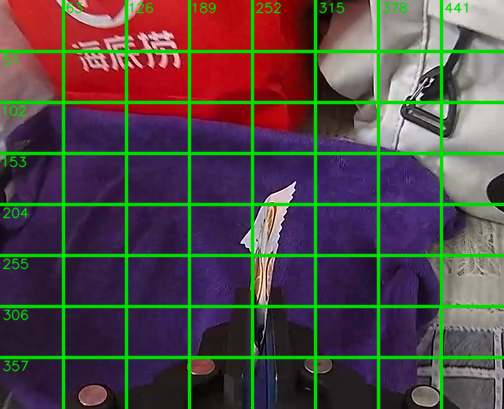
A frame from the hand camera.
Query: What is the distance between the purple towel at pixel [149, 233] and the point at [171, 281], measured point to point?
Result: About 4.1 centimetres
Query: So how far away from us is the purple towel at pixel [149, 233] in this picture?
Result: About 22.6 centimetres
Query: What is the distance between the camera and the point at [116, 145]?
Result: About 27.1 centimetres
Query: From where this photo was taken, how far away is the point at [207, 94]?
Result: About 22.4 centimetres
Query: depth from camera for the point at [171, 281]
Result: About 20.3 centimetres
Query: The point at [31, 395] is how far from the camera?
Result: About 15.3 centimetres
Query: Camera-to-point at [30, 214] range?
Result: About 25.3 centimetres
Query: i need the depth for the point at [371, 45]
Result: About 18.4 centimetres
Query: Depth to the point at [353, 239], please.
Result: About 19.9 centimetres
